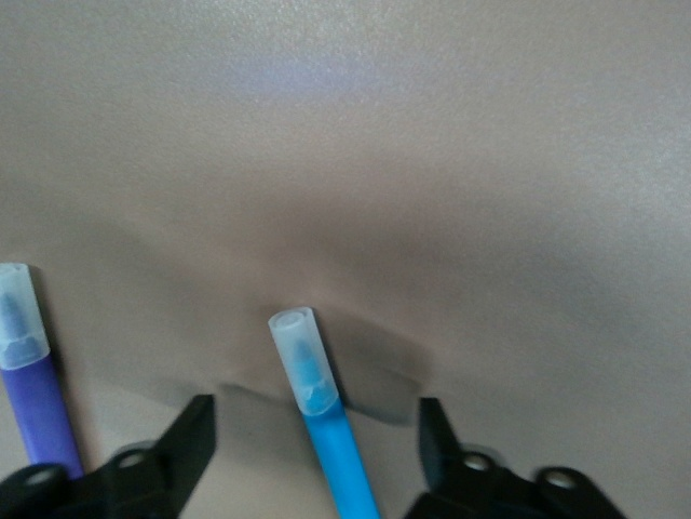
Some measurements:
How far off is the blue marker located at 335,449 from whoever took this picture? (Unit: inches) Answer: 5.9 inches.
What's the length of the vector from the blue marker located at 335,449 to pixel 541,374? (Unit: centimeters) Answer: 7.8 centimeters.
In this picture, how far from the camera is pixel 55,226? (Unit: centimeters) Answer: 14.1 centimeters.
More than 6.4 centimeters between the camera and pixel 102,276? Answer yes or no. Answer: Yes.
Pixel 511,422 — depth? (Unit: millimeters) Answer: 155 millimeters.
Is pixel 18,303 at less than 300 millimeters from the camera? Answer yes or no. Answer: Yes.
